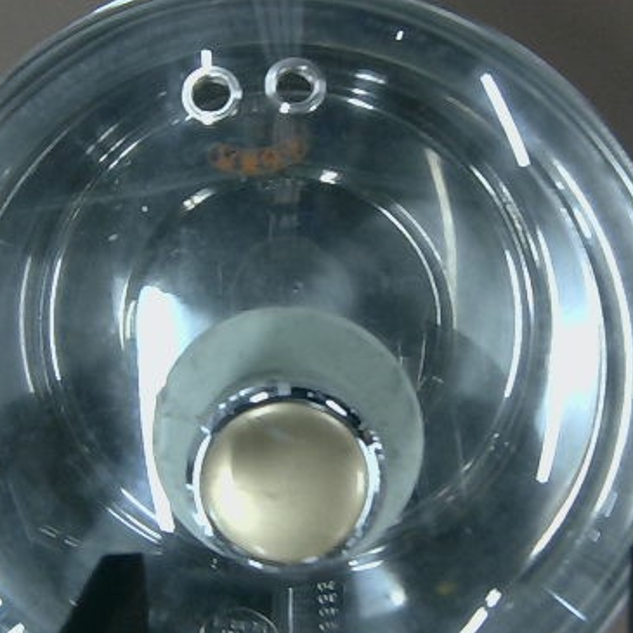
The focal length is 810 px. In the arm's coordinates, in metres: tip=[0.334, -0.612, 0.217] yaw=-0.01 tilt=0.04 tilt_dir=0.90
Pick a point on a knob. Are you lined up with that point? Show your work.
Knob: pixel (287, 481)
Where the gripper would land: (372, 523)
Error right in the picture ≈ -0.019 m
Error up in the picture ≈ 0.011 m
Picture right, in the arm's axes = (cos(yaw), sin(yaw)) = (cos(-0.01), sin(-0.01)) = (1.000, -0.010)
Picture up, in the arm's axes = (-sin(yaw), cos(yaw)) = (0.010, 1.000)
Move = error right · picture right + error up · picture up = -0.019 · (1.000, -0.010) + 0.011 · (0.010, 1.000) = (-0.019, 0.011) m
Target = tip + move = (0.334, -0.612) + (-0.019, 0.011) = (0.315, -0.601) m
Distance to move = √((-0.019)² + 0.011²) = 0.022 m
Lined up (within 0.02 m)? 0.022 ≥ 0.02, so no
